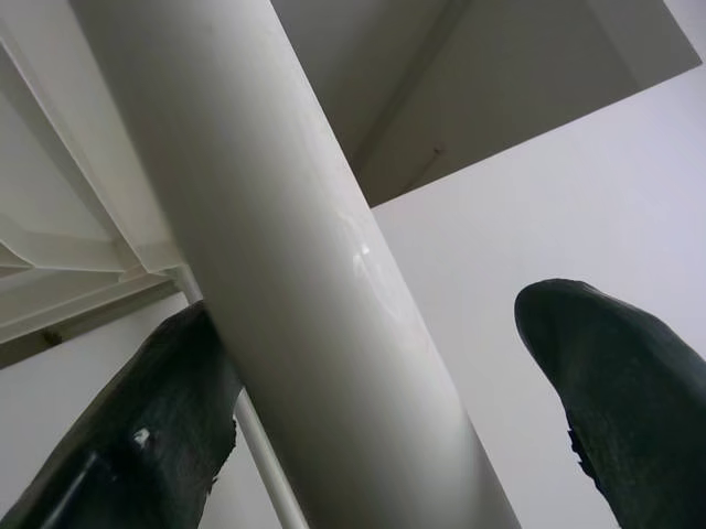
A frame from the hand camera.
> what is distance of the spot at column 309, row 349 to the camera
about 6.5 centimeters
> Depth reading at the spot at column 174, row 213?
about 7.0 centimeters
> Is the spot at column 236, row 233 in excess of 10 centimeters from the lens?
no
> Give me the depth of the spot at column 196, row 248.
about 6.9 centimeters
